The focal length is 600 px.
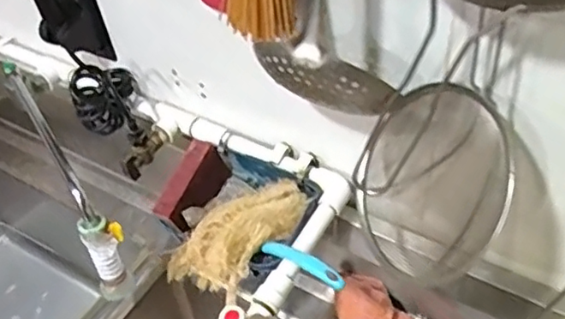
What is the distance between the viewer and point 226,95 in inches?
30.09

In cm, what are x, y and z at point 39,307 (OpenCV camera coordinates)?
(-43.7, 26.6, 107.4)

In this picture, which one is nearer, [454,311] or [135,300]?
[454,311]

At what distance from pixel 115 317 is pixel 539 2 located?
0.628 m

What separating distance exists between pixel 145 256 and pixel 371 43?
0.479 metres

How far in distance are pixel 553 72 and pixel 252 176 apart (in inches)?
15.51

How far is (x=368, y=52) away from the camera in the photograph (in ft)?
1.849

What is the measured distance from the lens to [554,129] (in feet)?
1.676

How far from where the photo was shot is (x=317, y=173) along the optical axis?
700 millimetres

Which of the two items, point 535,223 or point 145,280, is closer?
point 535,223

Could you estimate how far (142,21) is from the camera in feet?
2.435

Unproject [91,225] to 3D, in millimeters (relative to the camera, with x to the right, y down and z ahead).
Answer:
(-216, 75, 673)

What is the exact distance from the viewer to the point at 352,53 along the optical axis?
57.4 cm

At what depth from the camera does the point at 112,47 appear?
0.806m

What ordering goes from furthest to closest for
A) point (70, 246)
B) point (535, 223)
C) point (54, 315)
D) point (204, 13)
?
point (70, 246)
point (54, 315)
point (204, 13)
point (535, 223)

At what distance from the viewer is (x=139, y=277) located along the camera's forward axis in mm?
827

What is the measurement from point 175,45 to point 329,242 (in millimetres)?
309

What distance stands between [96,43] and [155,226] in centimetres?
29.7

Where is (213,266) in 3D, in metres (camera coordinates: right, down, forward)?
(-0.073, 0.113, 0.634)

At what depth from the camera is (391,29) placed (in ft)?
1.745

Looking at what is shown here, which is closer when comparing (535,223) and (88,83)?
(535,223)

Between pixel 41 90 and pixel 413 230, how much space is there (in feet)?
1.848

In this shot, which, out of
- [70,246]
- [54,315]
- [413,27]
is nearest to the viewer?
[413,27]
